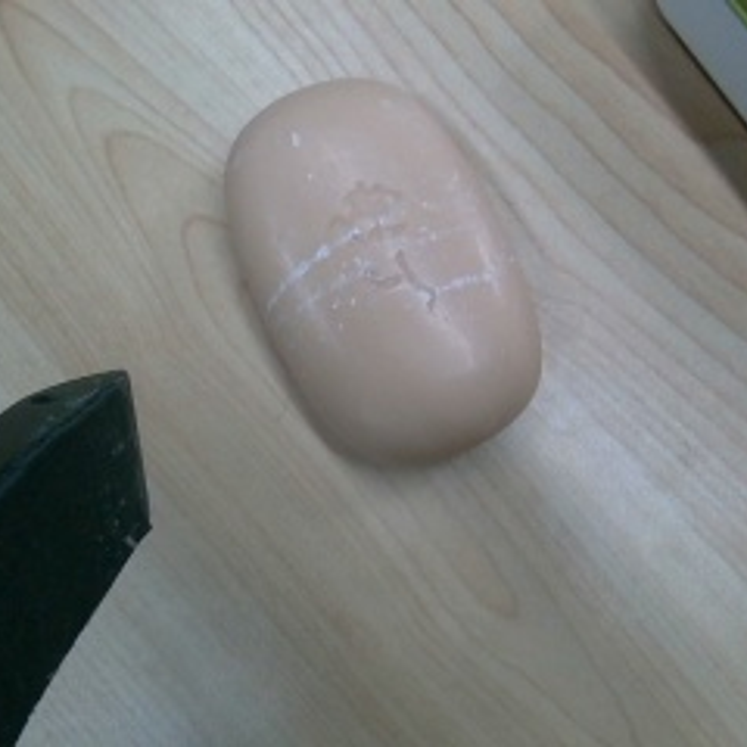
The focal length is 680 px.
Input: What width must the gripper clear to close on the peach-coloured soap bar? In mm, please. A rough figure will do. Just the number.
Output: 56
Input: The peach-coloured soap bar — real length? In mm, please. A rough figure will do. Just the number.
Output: 89
